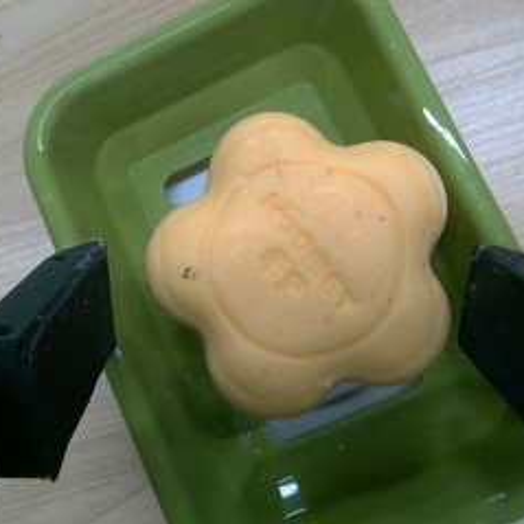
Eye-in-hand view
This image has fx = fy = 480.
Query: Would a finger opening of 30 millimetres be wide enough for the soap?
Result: No.
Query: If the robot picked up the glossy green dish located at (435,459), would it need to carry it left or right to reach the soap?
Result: Left.
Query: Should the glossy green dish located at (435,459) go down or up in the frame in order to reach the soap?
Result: Up.
